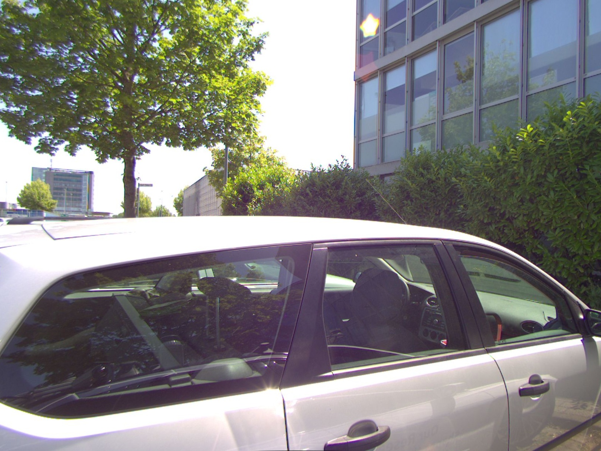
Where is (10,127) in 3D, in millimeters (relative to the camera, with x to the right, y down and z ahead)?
(-6888, -2232, 8835)

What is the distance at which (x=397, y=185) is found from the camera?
797 cm

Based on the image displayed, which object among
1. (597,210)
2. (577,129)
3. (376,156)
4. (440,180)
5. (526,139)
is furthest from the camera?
(376,156)

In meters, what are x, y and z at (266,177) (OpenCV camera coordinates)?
(-1.21, -1.65, 13.15)

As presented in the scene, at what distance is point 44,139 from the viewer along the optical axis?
10165mm

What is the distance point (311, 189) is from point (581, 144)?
579 cm

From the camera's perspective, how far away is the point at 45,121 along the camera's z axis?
27.2 ft

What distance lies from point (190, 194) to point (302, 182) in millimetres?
59513

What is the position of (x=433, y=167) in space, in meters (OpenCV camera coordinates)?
(2.53, -1.07, 7.03)

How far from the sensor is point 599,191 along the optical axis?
4.24 meters

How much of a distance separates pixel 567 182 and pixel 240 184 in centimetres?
1008

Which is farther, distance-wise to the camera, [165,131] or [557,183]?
[165,131]

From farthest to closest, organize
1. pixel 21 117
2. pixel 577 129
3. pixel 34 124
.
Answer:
pixel 21 117 → pixel 34 124 → pixel 577 129

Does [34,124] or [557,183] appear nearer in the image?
[557,183]

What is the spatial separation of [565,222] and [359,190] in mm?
5134

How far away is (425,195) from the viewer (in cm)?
717

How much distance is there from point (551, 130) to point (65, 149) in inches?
441

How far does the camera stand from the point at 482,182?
213 inches

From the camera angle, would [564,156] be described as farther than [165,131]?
No

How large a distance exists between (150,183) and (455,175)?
15.0m

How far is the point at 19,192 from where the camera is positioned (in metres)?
73.0

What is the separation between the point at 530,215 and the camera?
496 centimetres

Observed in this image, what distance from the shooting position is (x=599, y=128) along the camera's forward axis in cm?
442
